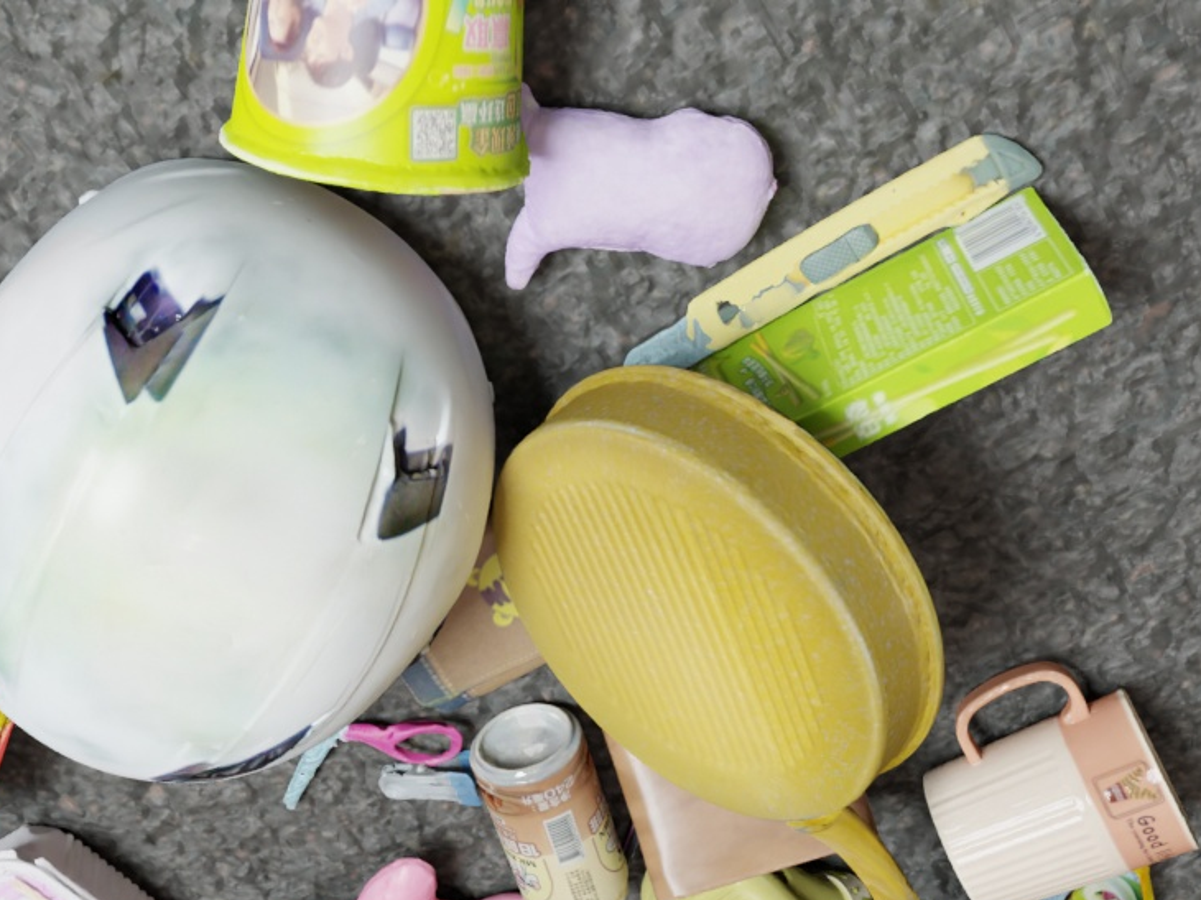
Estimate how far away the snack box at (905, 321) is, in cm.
60.0
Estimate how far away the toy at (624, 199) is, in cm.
58.8
